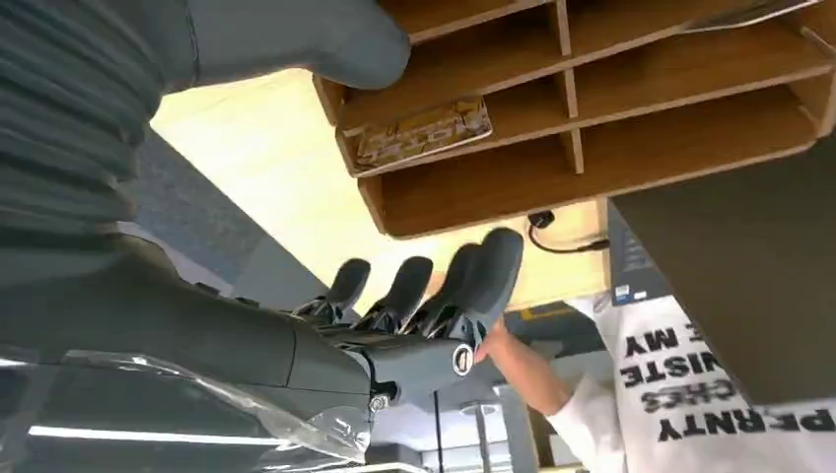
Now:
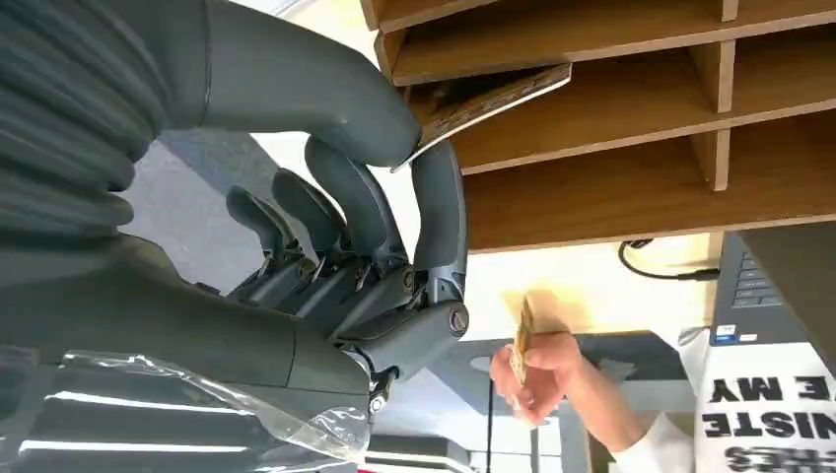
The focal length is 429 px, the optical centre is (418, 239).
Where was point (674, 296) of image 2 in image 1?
[578, 267]
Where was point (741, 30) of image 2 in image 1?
[575, 60]
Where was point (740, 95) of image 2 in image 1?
[583, 106]
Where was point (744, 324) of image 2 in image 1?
[635, 284]
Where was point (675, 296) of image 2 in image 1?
[579, 267]
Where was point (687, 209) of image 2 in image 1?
[560, 188]
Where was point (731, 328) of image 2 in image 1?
[626, 288]
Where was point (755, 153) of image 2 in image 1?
[602, 144]
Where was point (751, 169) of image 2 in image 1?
[597, 157]
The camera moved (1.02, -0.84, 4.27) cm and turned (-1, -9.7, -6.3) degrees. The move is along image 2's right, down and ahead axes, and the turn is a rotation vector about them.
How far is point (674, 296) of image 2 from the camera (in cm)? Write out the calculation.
Match in image 1: (578, 267)
Lens distortion: small
Corrected for the turn = (578, 267) rotated by (1, 9.7, 6.3) degrees = (663, 284)
Shift in y = 284 − 296 = -12 px
Pixels from centre = 284 − 239 = 45 px
Depth = (focal length × move down − pixels from centre × move ahead) / shift = (429 × (-0.84) − 45 × 4.27) / (-12) = (-360.36 − 192.15) / (-12) = -552.51 / (-12) = 46.0 cm
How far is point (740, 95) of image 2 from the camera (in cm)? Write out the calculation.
Match in image 1: (583, 106)
Lens distortion: small
Corrected for the turn = (583, 106) rotated by (1, 9.7, 6.3) degrees = (690, 110)
Shift in x = 690 − 740 = -50 px
Pixels from centre = 690 − 418 = 272 px
Depth = (focal length × move right − pixels from centre × move ahead) / shift = (429 × 1.02 − 272 × 4.27) / (-50) = (437.58 − 1161.44) / (-50) = -723.86 / (-50) = 14.5 cm
